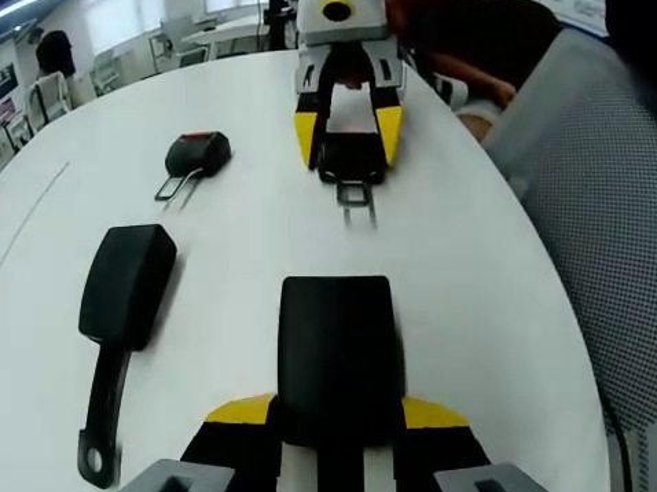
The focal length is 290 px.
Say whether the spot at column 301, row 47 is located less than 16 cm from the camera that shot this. no
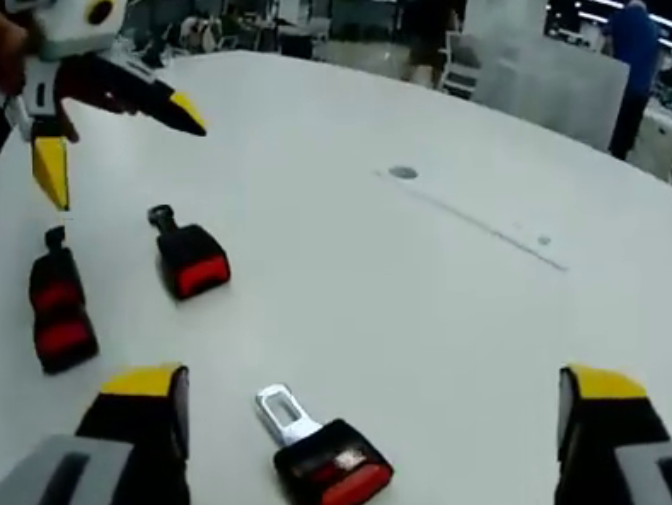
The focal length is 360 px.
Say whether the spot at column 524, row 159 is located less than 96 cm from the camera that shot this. yes
